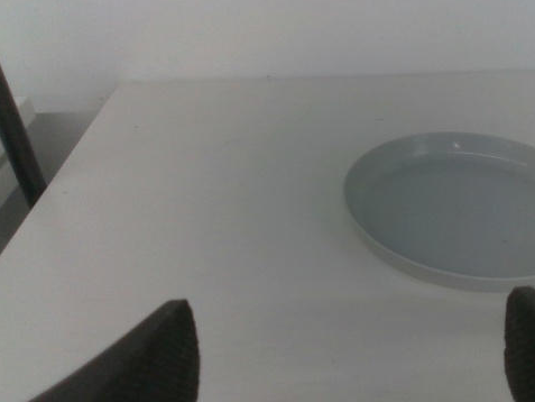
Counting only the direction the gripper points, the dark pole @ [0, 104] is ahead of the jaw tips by 274 mm.
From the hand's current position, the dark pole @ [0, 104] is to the left.
